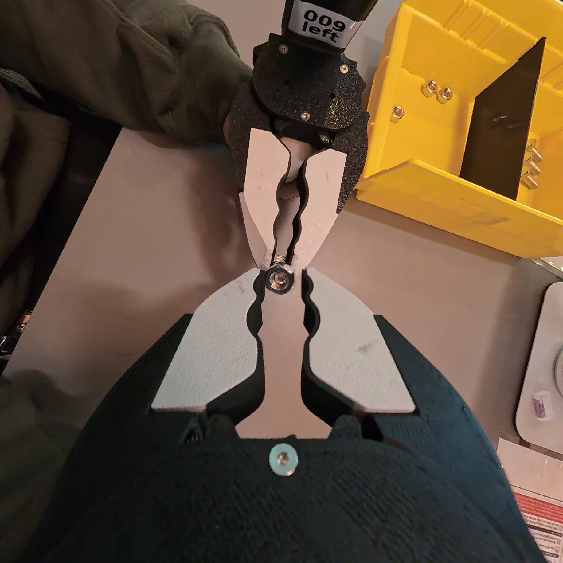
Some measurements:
(1) How far does the camera sit from the spot at x=154, y=94?
Solution: 212 millimetres
(2) How much distance lies between the spot at x=278, y=113 and the spot at x=5, y=139, point to point?
Solution: 218 millimetres
(3) Find the distance between the spot at x=354, y=274 and the camera.
Solution: 291 millimetres
(4) ok so the spot at x=527, y=368 and the spot at x=278, y=113, which one is further away from the camera in this shot
Solution: the spot at x=527, y=368
